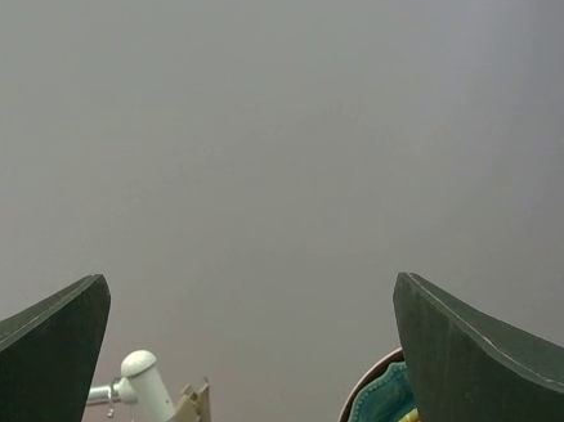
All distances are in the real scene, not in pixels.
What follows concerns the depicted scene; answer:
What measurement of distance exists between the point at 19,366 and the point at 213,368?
0.755m

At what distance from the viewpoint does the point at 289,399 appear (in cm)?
80.2

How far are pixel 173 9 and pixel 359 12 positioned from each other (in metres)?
0.257

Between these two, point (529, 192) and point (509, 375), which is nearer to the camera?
point (509, 375)

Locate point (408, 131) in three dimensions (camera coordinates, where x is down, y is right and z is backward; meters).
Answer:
(-0.106, 0.169, -0.682)

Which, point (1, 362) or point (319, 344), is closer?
point (1, 362)

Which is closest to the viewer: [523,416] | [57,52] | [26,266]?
[523,416]

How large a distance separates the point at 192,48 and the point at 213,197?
0.700ft

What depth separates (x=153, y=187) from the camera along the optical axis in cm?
76.2

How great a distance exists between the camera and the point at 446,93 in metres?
0.664

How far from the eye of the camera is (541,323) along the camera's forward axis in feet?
2.319

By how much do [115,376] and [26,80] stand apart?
1.642ft

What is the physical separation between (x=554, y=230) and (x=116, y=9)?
677mm

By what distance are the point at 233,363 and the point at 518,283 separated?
1.446ft

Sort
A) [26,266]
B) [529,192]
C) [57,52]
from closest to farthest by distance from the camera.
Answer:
1. [529,192]
2. [57,52]
3. [26,266]

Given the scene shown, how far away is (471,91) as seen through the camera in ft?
2.162

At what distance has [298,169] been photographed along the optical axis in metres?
0.718

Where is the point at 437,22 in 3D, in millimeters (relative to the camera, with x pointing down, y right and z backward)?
(-240, 197, -650)

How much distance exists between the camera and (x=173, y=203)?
2.501 ft

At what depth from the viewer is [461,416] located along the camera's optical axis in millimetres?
98

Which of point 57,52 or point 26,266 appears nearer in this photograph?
point 57,52

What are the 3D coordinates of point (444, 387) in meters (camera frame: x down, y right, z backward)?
(0.038, 0.035, -0.107)

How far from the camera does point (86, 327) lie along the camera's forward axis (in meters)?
0.131
